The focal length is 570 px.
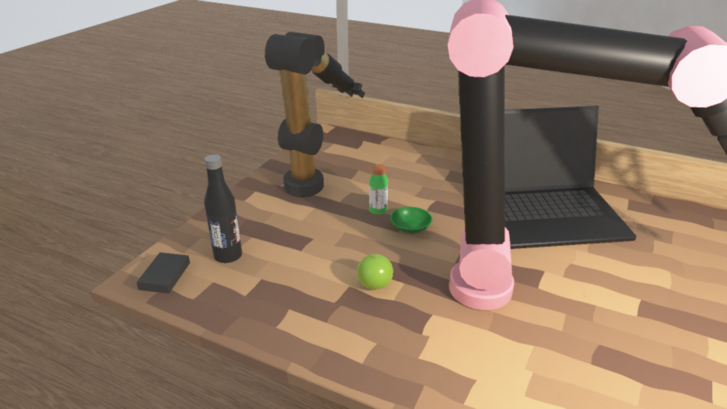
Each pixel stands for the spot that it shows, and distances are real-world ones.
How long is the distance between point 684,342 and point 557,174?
52.6 cm

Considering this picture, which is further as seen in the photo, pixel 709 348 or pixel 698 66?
pixel 709 348

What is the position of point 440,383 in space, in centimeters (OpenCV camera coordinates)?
(12.4, 29.0, 92.4)

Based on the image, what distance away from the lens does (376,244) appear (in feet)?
4.086

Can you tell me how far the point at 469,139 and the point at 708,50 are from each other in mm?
352

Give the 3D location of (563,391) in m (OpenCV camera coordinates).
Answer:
(0.319, 0.298, 0.910)

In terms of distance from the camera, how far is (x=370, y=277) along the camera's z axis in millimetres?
1083

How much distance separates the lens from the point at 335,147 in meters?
1.647

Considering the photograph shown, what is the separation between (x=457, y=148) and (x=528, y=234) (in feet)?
1.450

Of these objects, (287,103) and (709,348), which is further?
(287,103)

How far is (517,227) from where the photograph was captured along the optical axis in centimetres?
127.9

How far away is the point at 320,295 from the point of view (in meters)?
1.104

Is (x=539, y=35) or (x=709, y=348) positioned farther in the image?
(x=709, y=348)

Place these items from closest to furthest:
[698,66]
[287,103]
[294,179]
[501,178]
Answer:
1. [698,66]
2. [501,178]
3. [287,103]
4. [294,179]

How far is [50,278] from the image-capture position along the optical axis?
2364 millimetres

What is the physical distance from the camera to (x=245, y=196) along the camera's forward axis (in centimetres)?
141.5

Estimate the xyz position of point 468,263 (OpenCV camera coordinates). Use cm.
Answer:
(18.9, 10.6, 102.7)

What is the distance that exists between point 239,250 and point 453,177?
60.4 centimetres

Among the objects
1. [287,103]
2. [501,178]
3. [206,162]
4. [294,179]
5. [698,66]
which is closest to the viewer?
[698,66]

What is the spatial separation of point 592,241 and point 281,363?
2.368ft

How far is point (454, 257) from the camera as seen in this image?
1206mm

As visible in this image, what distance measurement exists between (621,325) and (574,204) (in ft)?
1.286

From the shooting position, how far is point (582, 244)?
1.245m
